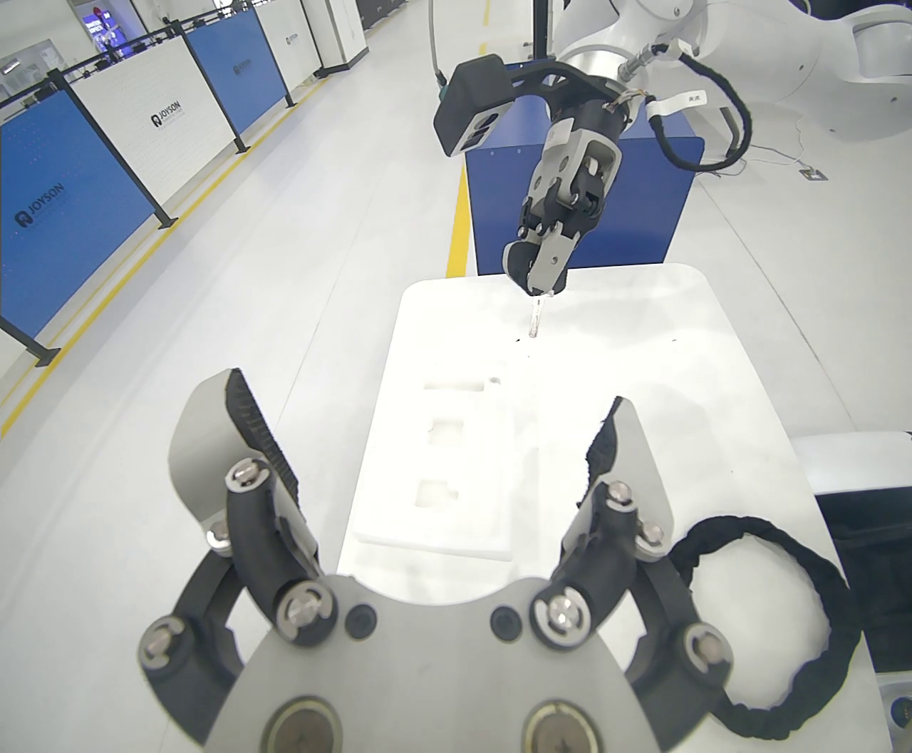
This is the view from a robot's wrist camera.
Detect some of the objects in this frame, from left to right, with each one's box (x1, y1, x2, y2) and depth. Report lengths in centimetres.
- white barrier panel: [73, 39, 234, 203]; 265.7 cm
- blue barrier panel: [187, 10, 285, 133]; 339.9 cm
- white barrier panel: [255, 0, 321, 91]; 406.2 cm
- blue barrier panel: [466, 96, 704, 275]; 62.0 cm

